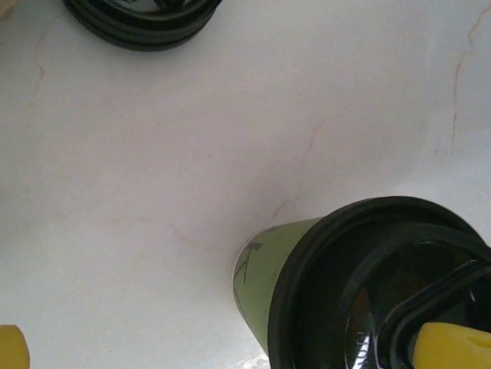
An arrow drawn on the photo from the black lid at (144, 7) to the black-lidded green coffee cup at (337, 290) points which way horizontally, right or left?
Right
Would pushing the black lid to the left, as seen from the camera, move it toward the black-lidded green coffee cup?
No
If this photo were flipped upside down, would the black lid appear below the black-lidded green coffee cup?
Yes
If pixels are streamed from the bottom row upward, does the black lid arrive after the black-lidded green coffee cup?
Yes
